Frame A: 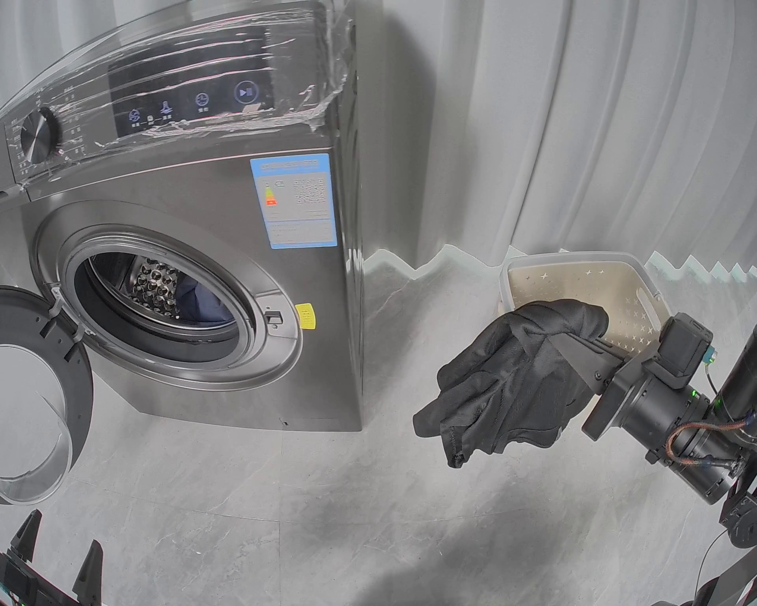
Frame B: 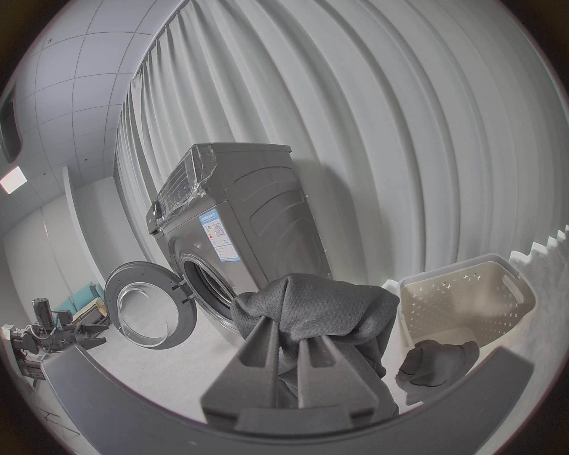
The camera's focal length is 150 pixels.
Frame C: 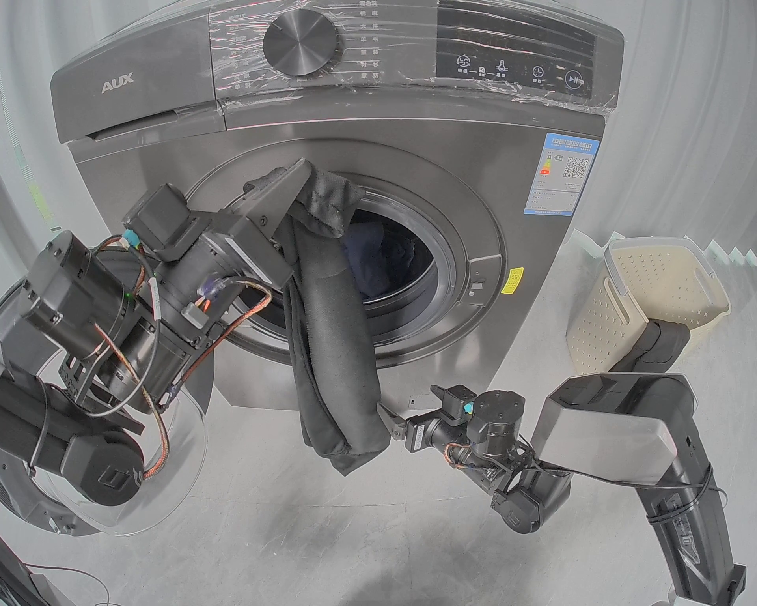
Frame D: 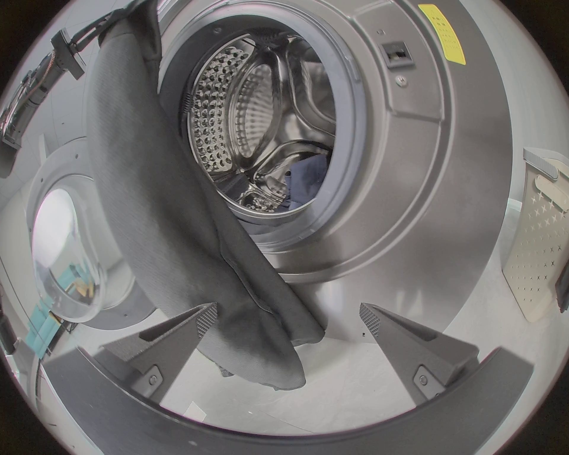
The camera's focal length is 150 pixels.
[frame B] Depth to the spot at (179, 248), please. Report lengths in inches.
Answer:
about 18.5 in
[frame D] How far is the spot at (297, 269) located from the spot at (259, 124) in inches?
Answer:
about 17.0 in
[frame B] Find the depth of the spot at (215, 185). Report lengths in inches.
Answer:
about 10.4 in
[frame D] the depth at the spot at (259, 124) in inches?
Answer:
about 16.2 in
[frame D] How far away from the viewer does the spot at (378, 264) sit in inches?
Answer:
about 6.0 in
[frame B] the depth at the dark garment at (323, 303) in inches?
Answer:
about 2.8 in
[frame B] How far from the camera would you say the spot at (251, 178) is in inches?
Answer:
about 13.9 in
